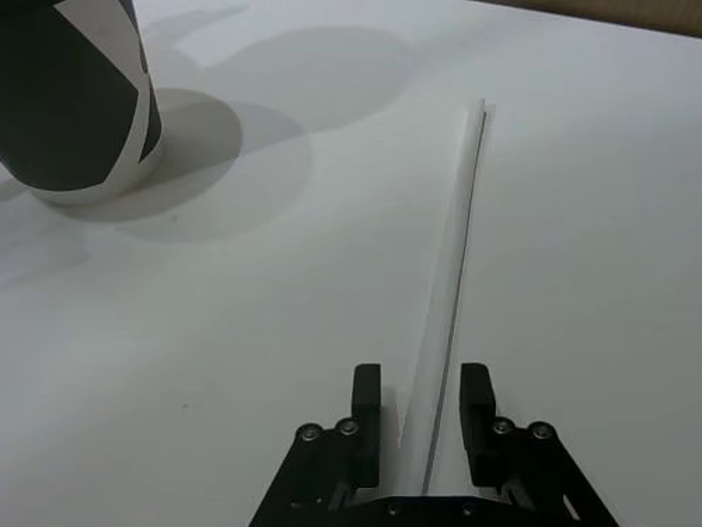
distance camera point <140, 226>
(in cm) Roughly is fine. Say it as you would aloud.
Answer:
Twenty-four centimetres
Need to know the nearer one: the straw at <451, 255> or point <125, 461>.
Answer:
Point <125, 461>
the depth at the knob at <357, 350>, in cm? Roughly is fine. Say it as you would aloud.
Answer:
No knob visible
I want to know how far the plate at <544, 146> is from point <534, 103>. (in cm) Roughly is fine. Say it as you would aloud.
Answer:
Not in frame
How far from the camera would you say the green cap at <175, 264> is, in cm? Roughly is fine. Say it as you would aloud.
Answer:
No green cap in this image
Estimate depth: point <20, 286>. (in cm) Roughly is fine. Say it as you would aloud.
Answer:
Twenty-three centimetres
